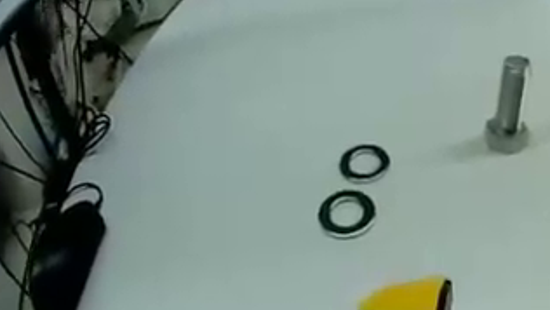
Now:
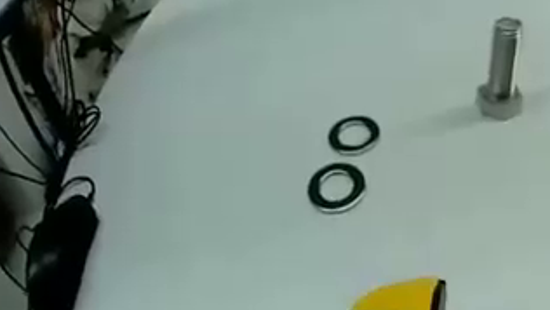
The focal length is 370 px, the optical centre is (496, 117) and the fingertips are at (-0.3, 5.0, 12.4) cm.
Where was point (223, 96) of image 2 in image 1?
[234, 117]
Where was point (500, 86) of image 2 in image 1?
[507, 121]
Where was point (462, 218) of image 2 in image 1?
[469, 246]
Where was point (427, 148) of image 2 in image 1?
[437, 179]
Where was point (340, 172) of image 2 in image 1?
[351, 198]
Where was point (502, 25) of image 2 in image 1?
[510, 63]
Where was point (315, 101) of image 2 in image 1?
[326, 128]
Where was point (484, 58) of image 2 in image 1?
[493, 93]
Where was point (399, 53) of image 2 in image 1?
[409, 84]
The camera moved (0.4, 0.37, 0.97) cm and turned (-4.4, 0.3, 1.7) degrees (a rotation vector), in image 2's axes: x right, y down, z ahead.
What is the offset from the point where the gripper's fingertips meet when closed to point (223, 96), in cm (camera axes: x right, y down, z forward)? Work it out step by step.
Match in image 1: (234, 117)
Lens distortion: too large to triangulate
Estimated depth ≈ 24.9 cm
Right of the camera ≈ -23.0 cm
Down from the camera ≈ -1.8 cm
From the fingertips = (right, down, depth) − fingertips = (-23.0, -1.8, 24.9) − (-0.3, 5.0, 12.4) = (-22.7, -6.8, 12.5) cm
Between the fingers? no
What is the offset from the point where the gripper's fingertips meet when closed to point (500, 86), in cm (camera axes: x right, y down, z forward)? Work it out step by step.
Match in image 1: (507, 121)
Lens distortion: small
Without the rotation = (507, 121) rotated by (4.4, -0.3, -1.7) degrees = (505, 92)
Disparity in y = 92 − 86 = 6 px, too small to triangulate
Estimated depth ≈ 24.9 cm
Right of the camera = (x − centre x) × depth / focal length = (500 − 496) × 24.9 / 370 = 0.3 cm
Down from the camera = (y − centre y) × depth / focal length = (86 − 117) × 24.9 / 370 = -2.1 cm
From the fingertips = (right, down, depth) − fingertips = (0.3, -2.1, 24.9) − (-0.3, 5.0, 12.4) = (0.6, -7.1, 12.5) cm
Between the fingers? no
